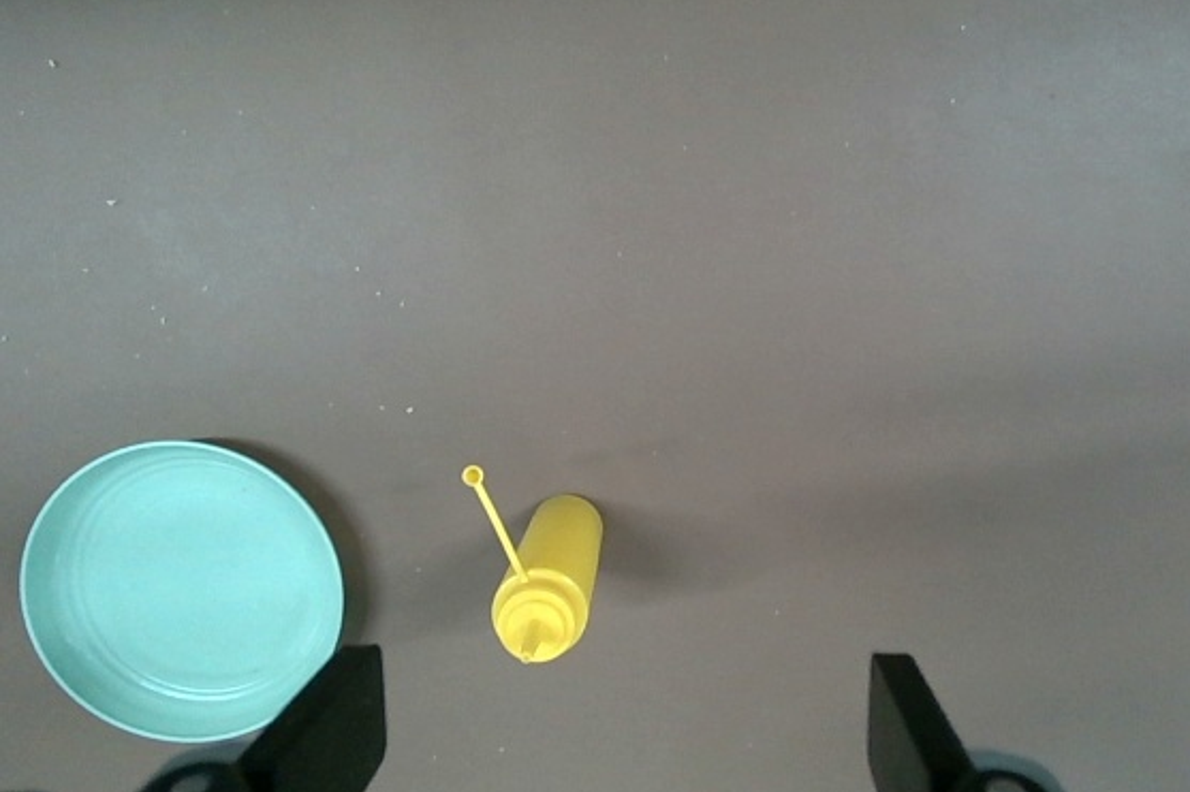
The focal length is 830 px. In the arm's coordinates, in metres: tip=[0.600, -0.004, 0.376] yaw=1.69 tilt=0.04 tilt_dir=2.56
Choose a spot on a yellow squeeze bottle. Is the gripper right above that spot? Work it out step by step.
Yellow squeeze bottle: at (543, 598)
Where the gripper would land: (652, 408)
Gap right in the image ≈ -0.053 m
Gap up in the image ≈ -0.073 m
Image right, in the arm's axes = (cos(yaw), sin(yaw)) = (cos(1.69), sin(1.69)) = (-0.119, 0.993)
Image up, in the arm's axes = (-sin(yaw), cos(yaw)) = (-0.993, -0.119)
Move = gap right * image right + gap up * image up = -0.053 * (-0.119, 0.993) + (-0.073) * (-0.993, -0.119) = (0.079, -0.044) m
New position = tip + move = (0.600, -0.004) + (0.079, -0.044) = (0.679, -0.048) m
Distance to move = sqrt(0.079^2 + (-0.044)^2) = 0.090 m
Lined up (within 0.02 m)? 0.090 >= 0.02, so no
